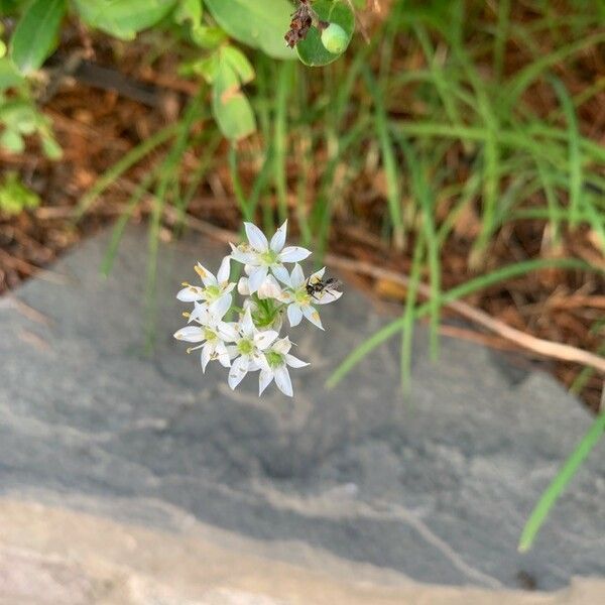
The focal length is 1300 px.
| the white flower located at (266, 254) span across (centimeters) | 1.4 |
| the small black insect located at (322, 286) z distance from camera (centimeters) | 24.1 |
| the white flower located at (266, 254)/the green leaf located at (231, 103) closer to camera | white flower |
